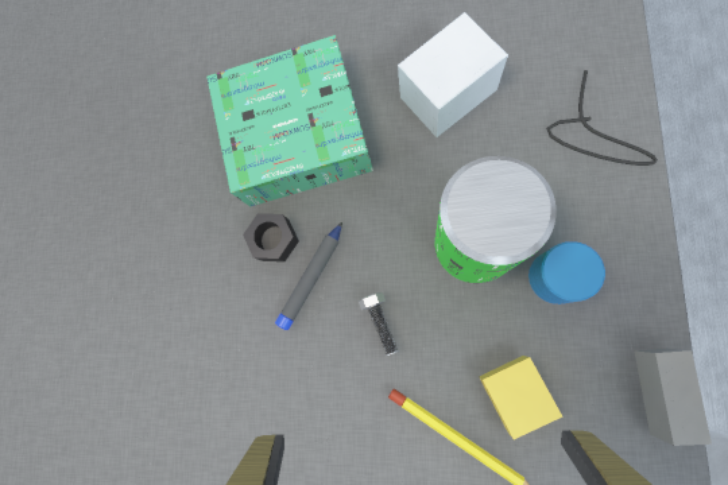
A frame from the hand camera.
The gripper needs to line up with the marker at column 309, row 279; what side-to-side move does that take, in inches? Left 2 in
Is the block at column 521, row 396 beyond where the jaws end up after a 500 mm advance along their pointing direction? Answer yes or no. No
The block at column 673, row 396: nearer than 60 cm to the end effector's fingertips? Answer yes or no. Yes
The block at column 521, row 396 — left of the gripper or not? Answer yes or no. No
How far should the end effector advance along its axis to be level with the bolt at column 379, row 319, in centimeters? 24 cm
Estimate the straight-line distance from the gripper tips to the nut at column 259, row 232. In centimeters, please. 31 cm
